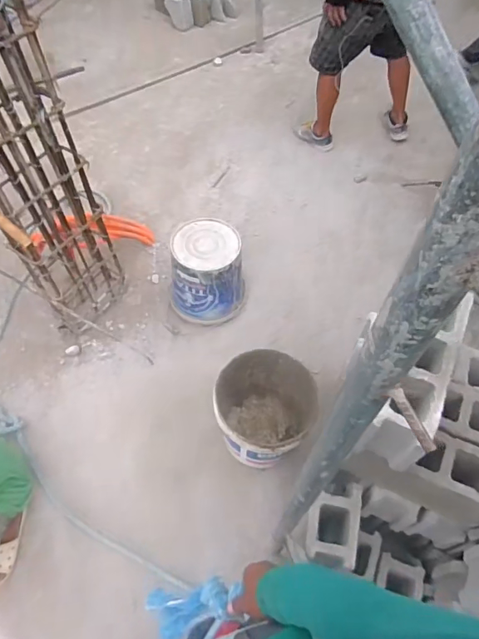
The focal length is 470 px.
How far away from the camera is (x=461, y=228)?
0.231m

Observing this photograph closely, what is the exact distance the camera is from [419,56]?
63.6 centimetres

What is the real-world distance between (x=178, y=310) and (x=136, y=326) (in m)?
0.178

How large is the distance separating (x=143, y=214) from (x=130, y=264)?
36.0cm

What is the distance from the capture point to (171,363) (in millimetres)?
1822

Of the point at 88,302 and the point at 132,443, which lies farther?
the point at 88,302

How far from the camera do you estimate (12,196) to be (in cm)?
135.0

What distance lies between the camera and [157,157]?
2.476 m

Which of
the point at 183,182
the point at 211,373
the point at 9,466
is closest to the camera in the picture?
the point at 9,466

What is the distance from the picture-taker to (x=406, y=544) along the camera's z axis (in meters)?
1.370

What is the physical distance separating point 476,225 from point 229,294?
5.152 ft

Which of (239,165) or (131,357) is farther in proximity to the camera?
(239,165)

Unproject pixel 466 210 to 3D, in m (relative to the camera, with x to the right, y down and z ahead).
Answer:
(0.108, -0.052, 0.223)

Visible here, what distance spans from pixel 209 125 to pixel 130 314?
4.148ft

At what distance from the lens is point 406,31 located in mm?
619

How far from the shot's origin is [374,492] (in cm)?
121.2

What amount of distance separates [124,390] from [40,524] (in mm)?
512

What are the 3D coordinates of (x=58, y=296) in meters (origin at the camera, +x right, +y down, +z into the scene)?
(-0.644, -0.081, 1.670)

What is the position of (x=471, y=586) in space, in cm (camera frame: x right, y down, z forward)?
(51.4, 59.0, 103.8)

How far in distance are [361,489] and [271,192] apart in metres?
1.562

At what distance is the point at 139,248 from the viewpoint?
2104 mm

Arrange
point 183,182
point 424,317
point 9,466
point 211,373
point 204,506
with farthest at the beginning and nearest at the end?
point 183,182 → point 211,373 → point 204,506 → point 9,466 → point 424,317

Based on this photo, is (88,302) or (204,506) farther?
(88,302)
